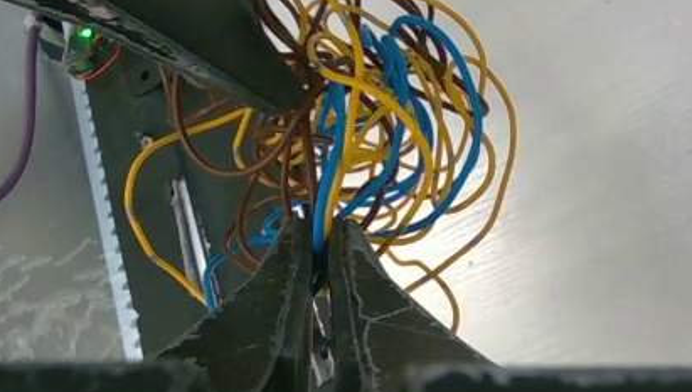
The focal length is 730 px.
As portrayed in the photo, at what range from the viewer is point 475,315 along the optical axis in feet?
1.02

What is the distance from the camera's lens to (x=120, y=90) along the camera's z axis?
42.9cm

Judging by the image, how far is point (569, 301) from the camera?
0.29 metres

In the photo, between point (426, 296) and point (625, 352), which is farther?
point (426, 296)

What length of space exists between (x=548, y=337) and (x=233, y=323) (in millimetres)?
230

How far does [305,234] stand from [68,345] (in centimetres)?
33.0

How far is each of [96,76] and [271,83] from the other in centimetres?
33.3

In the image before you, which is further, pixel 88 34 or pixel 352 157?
pixel 88 34

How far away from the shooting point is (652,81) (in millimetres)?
294

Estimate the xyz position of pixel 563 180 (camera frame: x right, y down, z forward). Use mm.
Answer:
(90, -7, 304)

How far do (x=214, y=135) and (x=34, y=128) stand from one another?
5.58 inches

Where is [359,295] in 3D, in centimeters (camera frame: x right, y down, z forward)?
(0.2, 1.3, 10.1)

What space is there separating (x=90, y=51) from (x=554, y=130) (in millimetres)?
285

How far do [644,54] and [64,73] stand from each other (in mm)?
345

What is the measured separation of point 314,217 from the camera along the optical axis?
136 millimetres

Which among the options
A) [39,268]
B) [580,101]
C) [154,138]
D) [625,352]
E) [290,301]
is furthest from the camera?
[39,268]

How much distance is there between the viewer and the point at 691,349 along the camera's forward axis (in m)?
0.27

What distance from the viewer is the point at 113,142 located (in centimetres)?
42.5

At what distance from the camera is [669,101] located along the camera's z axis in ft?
0.95

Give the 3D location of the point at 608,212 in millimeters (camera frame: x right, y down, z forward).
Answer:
(105, 6, 294)

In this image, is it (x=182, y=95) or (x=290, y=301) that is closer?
(x=290, y=301)

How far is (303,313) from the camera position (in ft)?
0.32

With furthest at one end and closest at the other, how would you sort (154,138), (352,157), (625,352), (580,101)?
1. (154,138)
2. (580,101)
3. (625,352)
4. (352,157)
